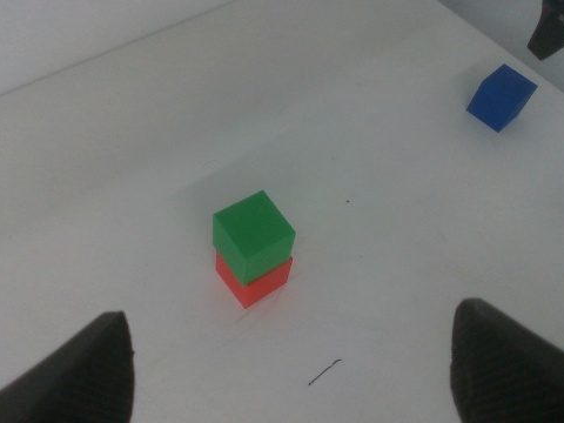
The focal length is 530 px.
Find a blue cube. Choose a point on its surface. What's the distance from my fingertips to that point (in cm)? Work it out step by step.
Where the fingertips would meet: at (297, 350), depth ≈ 11.9 cm
Blue cube: at (505, 89), depth ≈ 64.4 cm
Forward = object depth - fingertip depth = 64.4 - 11.9 = 52.5 cm
Right of the fingertips ≈ 26.9 cm
Down from the fingertips ≈ -17.8 cm
Straight-line distance = √(forward² + right² + down²) = √(52.5² + 26.9² + (-17.8)²) = 61.6 cm
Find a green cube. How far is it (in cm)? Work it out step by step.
Location: (254, 234)
Opposite edges: (232, 206), (274, 267)
Span in the image = √((274 - 232)² + (267 - 206)²) = 74 px
Real span ≈ 6.6 cm
Distance from the camera = focal length × real span / span in the image = 530 × 6.6 / 74 = 47.3 cm
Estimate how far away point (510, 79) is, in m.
0.66
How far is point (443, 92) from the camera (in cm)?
73.3
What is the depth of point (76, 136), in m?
0.62
